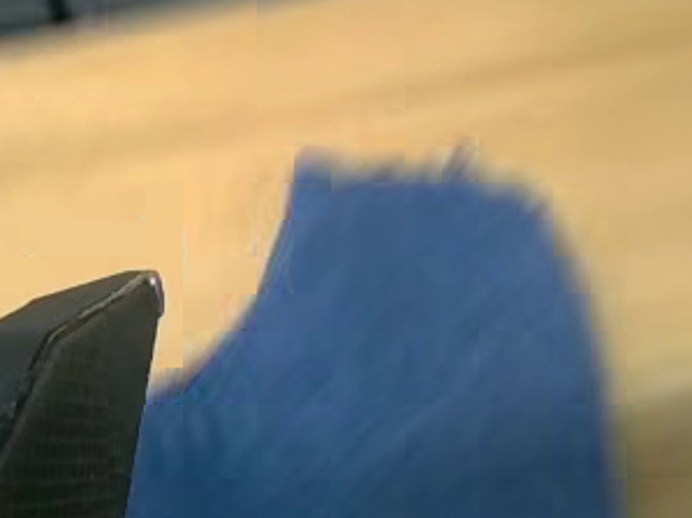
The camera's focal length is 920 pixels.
what is distance between the point at (482, 447) and the point at (431, 424)
Measure in mm.
9 mm.

Could you estimate how far the point at (28, 498) is from the camera in mm?
70 mm.

For this image, determine the depth of the point at (35, 317). Measure in mm.
83 mm.

Along the viewing direction, how far away is the point at (431, 424) in mm?
153 mm.

How far from the camera would you say the point at (244, 246) is in mm?
170 mm.

Along the viewing direction, how far away is the point at (501, 354) in mm?
157 mm.

How far away does the point at (674, 468) sit from the point where this was shot in mm?
145 mm.

